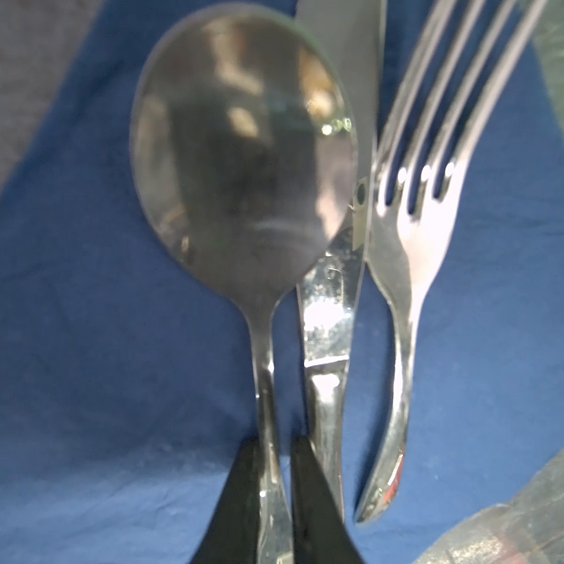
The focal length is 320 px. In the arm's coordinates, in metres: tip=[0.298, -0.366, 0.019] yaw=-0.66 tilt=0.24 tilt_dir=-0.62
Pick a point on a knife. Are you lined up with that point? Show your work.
Knife: pixel (346, 24)
Going straight down, the gripper lands at: (265, 459)
Offset right in the picture ≈ 0.013 m
Offset up in the picture ≈ 0.099 m
Picture right, in the arm's axes = (cos(yaw), sin(yaw)) = (cos(-0.66), sin(-0.66)) = (0.790, -0.613)
Picture up, in the arm's axes = (-sin(yaw), cos(yaw)) = (0.613, 0.790)
Move = offset right × picture right + offset up × picture up = 0.013 × (0.790, -0.613) + 0.099 × (0.613, 0.790) = (0.071, 0.070) m
Target = tip + move = (0.298, -0.366) + (0.071, 0.070) = (0.369, -0.296) m
Length of the move = √(0.071² + 0.070²) = 0.100 m
Lined up (within 0.02 m)? 0.100 ≥ 0.02, so no
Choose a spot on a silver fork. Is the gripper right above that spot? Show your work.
Silver fork: pixel (409, 238)
Going straight down, the gripper lands at: (265, 459)
Offset right in the picture ≈ 0.034 m
Offset up in the picture ≈ 0.063 m
Picture right, in the arm's axes = (cos(yaw), sin(yaw)) = (cos(-0.66), sin(-0.66)) = (0.790, -0.613)
Picture up, in the arm's axes = (-sin(yaw), cos(yaw)) = (0.613, 0.790)
Move = offset right × picture right + offset up × picture up = 0.034 × (0.790, -0.613) + 0.063 × (0.613, 0.790) = (0.065, 0.029) m
Target = tip + move = (0.298, -0.366) + (0.065, 0.029) = (0.363, -0.337) m
Length of the move = √(0.065² + 0.029²) = 0.071 m
Lined up (within 0.02 m)? 0.071 ≥ 0.02, so no
